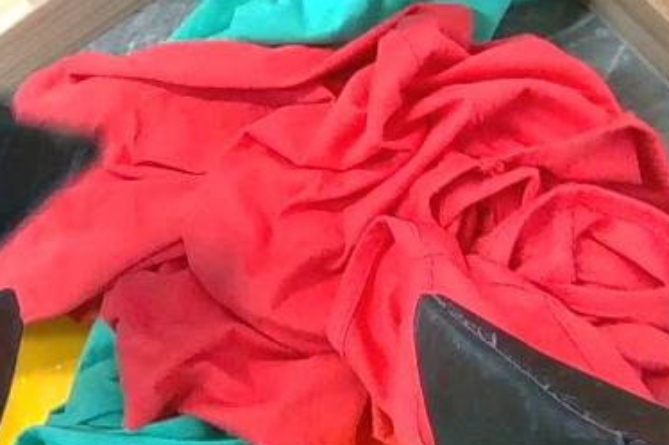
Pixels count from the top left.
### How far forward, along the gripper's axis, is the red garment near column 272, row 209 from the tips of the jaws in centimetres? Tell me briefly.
Looks like 13.5 cm.

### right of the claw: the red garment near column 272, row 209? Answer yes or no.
Yes

